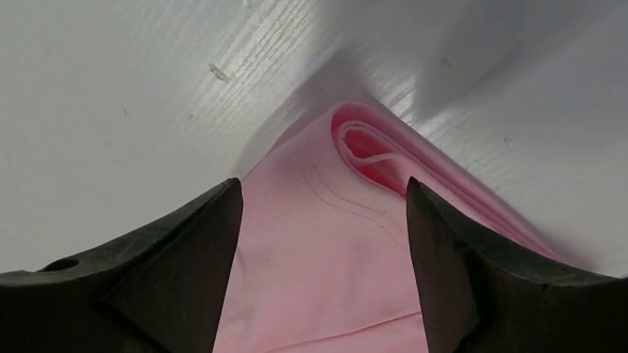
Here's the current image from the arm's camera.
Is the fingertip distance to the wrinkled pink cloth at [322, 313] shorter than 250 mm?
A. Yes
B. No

A

